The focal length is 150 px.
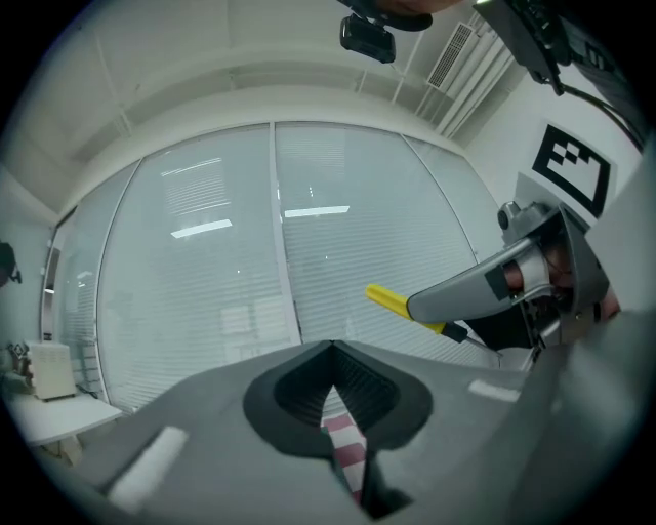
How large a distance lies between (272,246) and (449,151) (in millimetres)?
2071

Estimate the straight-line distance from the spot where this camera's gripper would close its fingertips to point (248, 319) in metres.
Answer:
0.46

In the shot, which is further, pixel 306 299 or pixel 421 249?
pixel 421 249

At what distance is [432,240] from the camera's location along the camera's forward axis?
70.2 cm

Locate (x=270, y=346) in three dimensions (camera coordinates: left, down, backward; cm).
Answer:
(18.8, 26.5, -43.9)

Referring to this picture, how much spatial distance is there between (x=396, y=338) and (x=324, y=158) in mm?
948

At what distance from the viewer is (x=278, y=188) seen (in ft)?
2.12

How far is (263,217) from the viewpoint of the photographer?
0.58 metres

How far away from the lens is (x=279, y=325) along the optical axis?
465 millimetres

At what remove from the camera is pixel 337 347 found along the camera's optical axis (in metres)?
0.09

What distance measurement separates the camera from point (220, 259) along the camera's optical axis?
19.56 inches

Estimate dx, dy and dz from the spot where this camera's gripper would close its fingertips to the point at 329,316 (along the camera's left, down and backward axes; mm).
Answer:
(7, 128, -397)

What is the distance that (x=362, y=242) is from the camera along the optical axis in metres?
0.62

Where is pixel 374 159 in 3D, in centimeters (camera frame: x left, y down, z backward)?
(-28.6, -65.5, -84.8)

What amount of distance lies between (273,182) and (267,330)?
629 millimetres

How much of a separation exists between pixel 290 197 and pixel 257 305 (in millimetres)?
465

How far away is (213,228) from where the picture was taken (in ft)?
1.74

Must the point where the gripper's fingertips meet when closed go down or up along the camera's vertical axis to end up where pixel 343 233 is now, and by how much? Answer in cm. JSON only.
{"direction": "up", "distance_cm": 17.5}

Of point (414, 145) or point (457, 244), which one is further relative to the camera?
point (414, 145)

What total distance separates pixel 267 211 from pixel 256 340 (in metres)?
0.49

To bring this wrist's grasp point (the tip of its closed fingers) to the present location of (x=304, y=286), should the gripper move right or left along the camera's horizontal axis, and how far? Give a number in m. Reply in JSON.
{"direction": "left", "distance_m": 0.092}

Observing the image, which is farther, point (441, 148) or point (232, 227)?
point (441, 148)

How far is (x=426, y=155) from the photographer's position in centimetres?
103.3

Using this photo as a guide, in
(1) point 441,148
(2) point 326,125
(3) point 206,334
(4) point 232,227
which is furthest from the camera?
(1) point 441,148

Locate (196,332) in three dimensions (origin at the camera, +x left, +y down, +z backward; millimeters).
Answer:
(449, 237, -400)

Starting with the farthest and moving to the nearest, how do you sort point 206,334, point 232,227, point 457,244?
point 457,244, point 232,227, point 206,334

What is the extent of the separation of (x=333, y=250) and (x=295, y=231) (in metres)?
0.17
